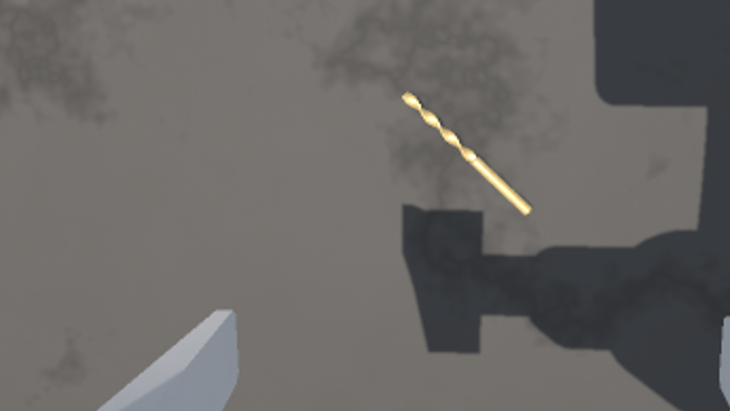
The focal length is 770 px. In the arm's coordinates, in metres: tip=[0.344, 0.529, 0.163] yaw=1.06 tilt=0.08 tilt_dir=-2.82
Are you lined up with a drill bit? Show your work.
Drill bit: pixel (470, 155)
Where the gripper would land: (499, 195)
Offset right in the picture ≈ -0.011 m
Offset up in the picture ≈ 0.015 m
Picture right, in the arm's axes = (cos(yaw), sin(yaw)) = (cos(1.06), sin(1.06)) = (0.489, 0.872)
Picture up, in the arm's axes = (-sin(yaw), cos(yaw)) = (-0.872, 0.489)
Move = offset right * picture right + offset up * picture up = -0.011 * (0.489, 0.872) + 0.015 * (-0.872, 0.489) = (-0.018, -0.002) m
Target = tip + move = (0.344, 0.529) + (-0.018, -0.002) = (0.326, 0.527) m
Distance to move = sqrt((-0.018)^2 + (-0.002)^2) = 0.018 m
Lined up (within 0.02 m)? 0.018 < 0.02, so yes
